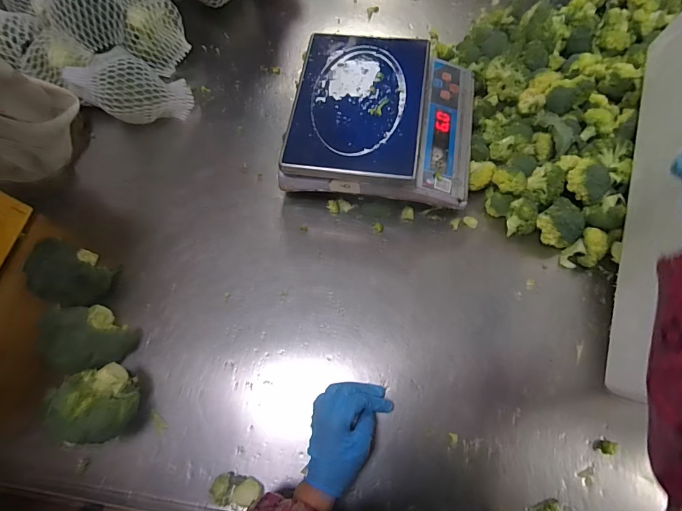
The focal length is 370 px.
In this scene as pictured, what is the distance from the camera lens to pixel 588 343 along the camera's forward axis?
55.0 centimetres

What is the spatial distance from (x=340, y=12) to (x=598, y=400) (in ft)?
2.827

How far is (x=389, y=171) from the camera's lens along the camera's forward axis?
1.817ft

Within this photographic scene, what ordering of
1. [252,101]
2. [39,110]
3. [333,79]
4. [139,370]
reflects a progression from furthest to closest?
[252,101], [333,79], [139,370], [39,110]

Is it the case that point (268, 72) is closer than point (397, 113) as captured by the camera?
No

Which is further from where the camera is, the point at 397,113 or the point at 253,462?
the point at 397,113

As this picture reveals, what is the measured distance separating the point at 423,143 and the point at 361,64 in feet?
0.565

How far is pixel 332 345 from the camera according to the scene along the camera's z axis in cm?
56.4

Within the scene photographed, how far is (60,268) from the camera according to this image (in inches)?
20.70

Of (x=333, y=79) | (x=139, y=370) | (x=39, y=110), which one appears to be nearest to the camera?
(x=39, y=110)

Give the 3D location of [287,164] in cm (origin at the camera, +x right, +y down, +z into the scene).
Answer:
(-8.1, -14.0, 57.1)

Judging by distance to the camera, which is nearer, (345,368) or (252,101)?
(345,368)

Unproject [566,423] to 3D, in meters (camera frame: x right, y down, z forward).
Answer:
(0.315, 0.235, 0.520)

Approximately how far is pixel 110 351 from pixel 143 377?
0.198 feet

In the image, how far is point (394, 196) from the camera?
23.14 inches

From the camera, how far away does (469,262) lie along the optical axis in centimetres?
60.5

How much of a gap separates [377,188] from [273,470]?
0.433 metres

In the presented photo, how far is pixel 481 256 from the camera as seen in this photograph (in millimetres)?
610

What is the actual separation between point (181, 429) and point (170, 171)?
442 mm

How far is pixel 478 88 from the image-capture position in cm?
69.0

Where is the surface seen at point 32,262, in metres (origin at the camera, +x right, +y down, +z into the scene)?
(-0.443, 0.010, 0.535)

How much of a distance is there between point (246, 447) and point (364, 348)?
21.4 cm

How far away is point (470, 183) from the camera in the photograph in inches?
24.58
